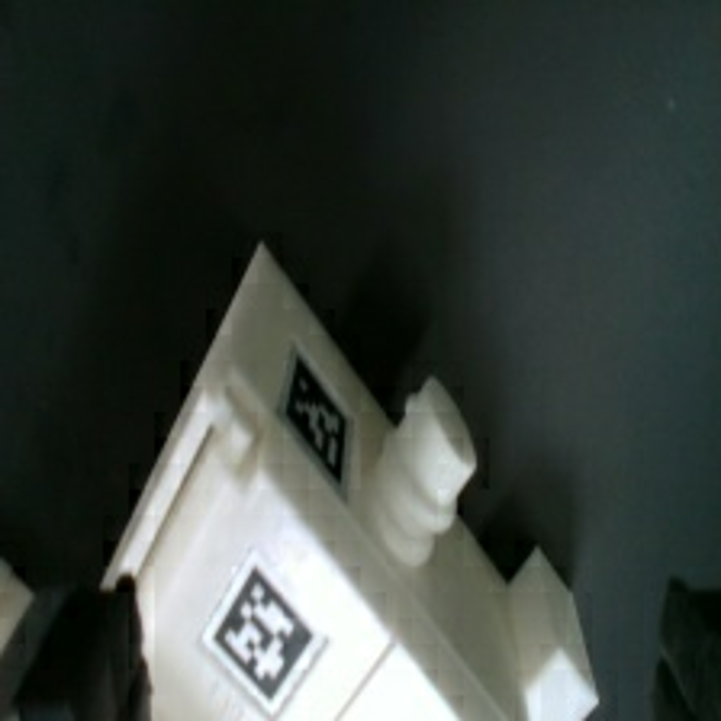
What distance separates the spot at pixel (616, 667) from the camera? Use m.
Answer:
0.210 meters.
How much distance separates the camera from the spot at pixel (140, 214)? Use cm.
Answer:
16.8 centimeters.
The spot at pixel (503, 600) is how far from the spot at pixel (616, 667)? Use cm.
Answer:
5.7 centimeters.
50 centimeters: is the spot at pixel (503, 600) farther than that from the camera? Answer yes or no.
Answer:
No.
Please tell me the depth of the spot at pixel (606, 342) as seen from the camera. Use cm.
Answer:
17.3 centimeters.
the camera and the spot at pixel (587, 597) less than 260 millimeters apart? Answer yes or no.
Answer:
Yes.
